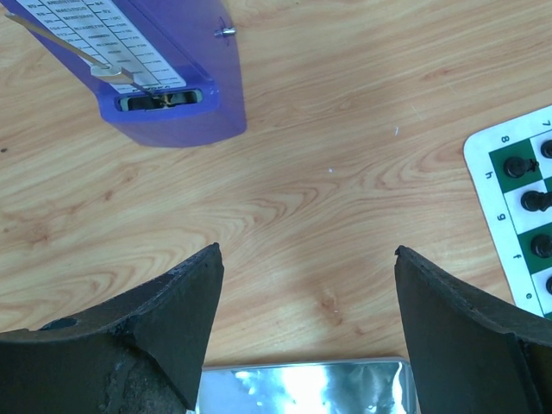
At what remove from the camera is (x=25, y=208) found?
33.3cm

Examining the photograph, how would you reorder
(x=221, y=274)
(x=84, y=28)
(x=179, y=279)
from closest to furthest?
(x=179, y=279) < (x=221, y=274) < (x=84, y=28)

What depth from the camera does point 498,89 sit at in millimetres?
295

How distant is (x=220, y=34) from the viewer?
0.890 feet

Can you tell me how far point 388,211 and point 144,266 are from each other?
21.2 centimetres

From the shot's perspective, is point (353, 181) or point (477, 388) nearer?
point (477, 388)

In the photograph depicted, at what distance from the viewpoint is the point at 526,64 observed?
293 mm

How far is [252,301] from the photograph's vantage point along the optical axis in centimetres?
32.1

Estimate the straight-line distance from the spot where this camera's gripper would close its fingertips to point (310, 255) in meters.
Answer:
0.17

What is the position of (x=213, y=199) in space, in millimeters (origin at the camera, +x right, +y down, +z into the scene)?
(-51, -6, 320)

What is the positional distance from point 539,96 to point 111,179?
14.44 inches

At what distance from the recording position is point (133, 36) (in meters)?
0.19

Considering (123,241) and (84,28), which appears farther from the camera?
(123,241)

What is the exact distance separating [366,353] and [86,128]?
0.995 ft

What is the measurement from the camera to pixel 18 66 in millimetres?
328

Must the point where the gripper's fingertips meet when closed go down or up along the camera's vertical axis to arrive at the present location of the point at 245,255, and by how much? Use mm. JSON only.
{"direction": "down", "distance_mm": 22}

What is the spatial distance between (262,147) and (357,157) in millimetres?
80

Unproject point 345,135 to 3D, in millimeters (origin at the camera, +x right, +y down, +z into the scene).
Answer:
(58, -59, 308)

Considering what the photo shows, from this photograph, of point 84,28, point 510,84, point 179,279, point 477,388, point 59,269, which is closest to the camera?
point 477,388

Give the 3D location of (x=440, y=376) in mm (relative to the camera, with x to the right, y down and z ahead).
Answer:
(44, 46, 96)

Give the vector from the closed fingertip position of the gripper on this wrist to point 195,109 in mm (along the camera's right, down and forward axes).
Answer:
(-65, -83, 103)

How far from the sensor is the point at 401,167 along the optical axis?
12.01 inches

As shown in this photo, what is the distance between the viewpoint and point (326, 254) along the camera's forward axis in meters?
0.31

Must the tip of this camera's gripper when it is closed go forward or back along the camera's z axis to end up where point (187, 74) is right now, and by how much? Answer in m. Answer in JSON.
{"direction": "forward", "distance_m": 0.085}

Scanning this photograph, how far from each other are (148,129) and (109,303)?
0.665 ft

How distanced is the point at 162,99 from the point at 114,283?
0.17m
